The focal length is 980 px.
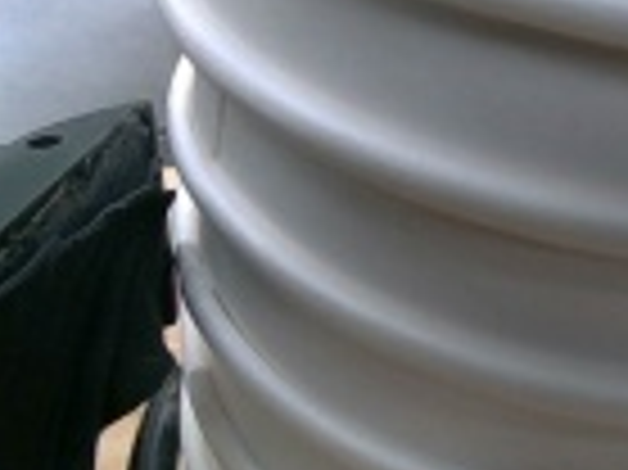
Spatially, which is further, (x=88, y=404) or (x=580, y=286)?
(x=88, y=404)

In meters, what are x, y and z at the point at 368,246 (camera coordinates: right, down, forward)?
(0.004, 0.001, 0.062)

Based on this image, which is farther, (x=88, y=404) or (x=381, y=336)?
(x=88, y=404)

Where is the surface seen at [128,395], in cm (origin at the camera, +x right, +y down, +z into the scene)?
(-1.5, 1.4, 9.2)

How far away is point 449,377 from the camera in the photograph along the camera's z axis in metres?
0.062

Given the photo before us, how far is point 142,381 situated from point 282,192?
0.034 m

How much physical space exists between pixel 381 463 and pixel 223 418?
2.0cm

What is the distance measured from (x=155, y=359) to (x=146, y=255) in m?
0.010

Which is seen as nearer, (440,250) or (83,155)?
(440,250)

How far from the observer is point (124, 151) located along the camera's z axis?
9.2 cm

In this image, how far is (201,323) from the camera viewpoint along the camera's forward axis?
8.0cm

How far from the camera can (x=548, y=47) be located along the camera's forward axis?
49mm

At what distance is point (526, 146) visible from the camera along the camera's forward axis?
0.171 ft

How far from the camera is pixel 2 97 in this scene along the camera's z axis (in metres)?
1.797

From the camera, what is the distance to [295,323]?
0.070m

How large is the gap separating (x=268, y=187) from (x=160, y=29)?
78.75 inches

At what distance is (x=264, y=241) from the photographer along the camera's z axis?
0.223ft

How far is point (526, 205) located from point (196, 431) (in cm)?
5.3

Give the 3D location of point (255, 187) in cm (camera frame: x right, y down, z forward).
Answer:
(-0.4, -0.3, 6.8)

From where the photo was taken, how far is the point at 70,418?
0.083 m

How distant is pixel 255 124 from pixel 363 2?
15 millimetres
